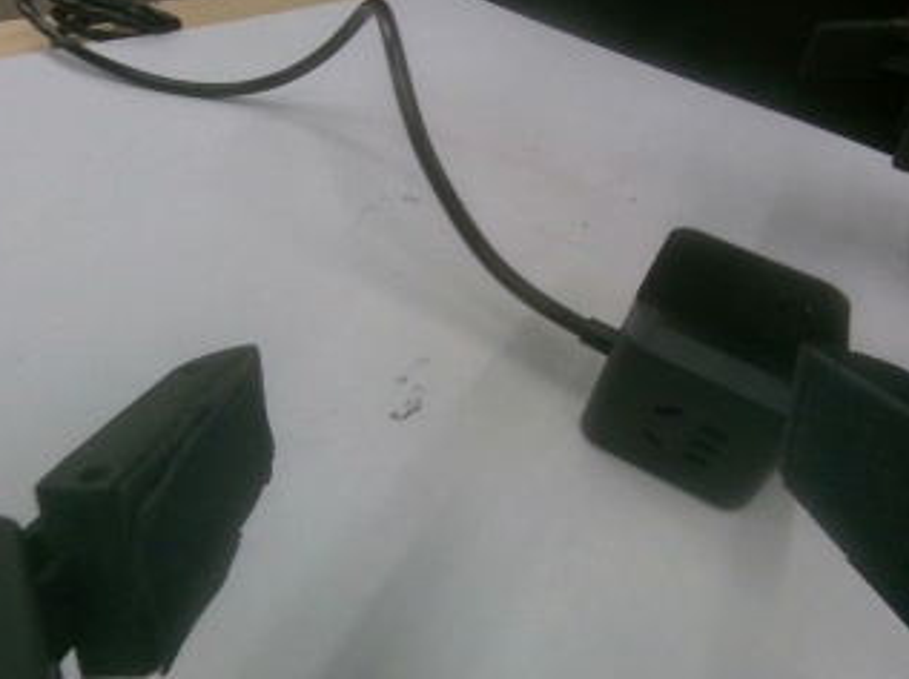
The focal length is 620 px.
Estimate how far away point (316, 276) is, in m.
0.247
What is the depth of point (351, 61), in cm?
40.9
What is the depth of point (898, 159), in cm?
23.5
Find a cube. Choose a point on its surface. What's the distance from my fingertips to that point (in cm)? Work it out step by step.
Where the fingertips would meet: pixel (517, 377), depth ≈ 11.4 cm
Cube: pixel (703, 379), depth ≈ 17.3 cm
Ahead = object depth - fingertip depth = 17.3 - 11.4 = 5.9 cm
Right of the fingertips ≈ 5.7 cm
Down from the fingertips ≈ 0.5 cm
Straight-line distance = √(ahead² + right² + down²) = √(5.9² + 5.7² + 0.5²) = 8.2 cm
